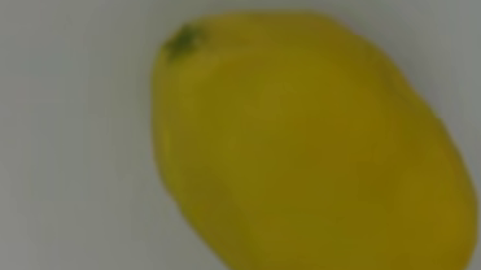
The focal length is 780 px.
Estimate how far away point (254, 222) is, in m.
0.17
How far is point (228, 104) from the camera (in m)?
0.16
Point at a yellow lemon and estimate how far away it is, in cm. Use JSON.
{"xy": [304, 156], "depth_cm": 16.4}
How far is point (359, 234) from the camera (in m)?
0.17
